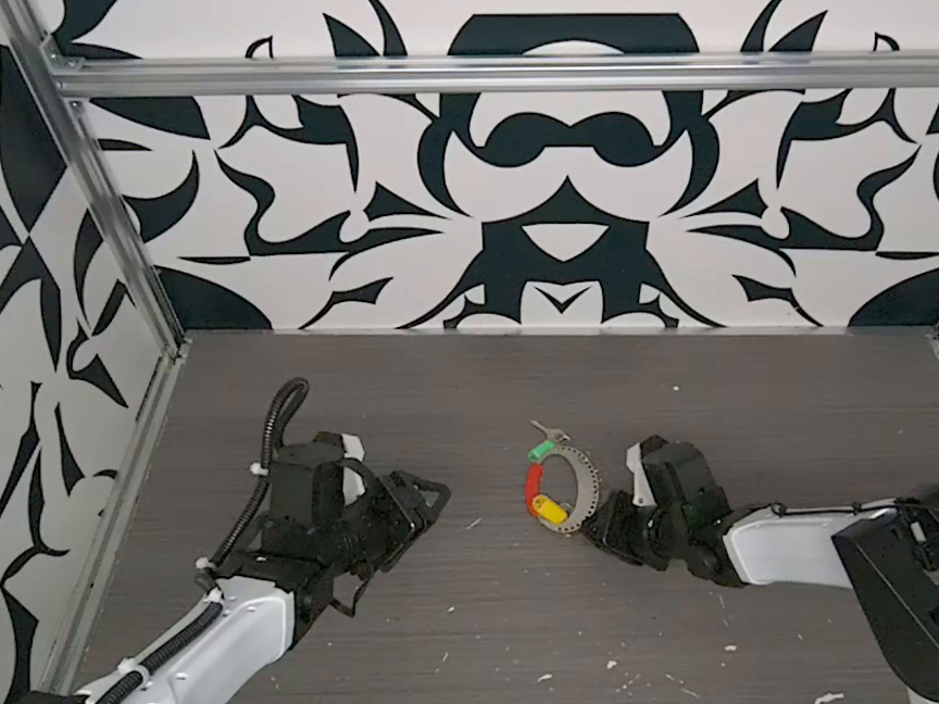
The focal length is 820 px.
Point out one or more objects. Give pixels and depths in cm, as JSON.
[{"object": "green capped key", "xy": [539, 451], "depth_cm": 109.3}]
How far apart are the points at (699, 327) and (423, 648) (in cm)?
65.2
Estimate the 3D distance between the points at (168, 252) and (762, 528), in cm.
89.8
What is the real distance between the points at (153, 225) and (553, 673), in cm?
79.5
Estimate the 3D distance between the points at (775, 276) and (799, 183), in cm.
15.6
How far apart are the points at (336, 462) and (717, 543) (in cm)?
35.1
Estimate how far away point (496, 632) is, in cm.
93.5
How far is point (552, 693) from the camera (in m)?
0.892
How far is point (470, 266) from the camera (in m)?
1.184
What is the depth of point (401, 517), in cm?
78.4
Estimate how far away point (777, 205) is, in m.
1.119
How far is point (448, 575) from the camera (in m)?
0.984
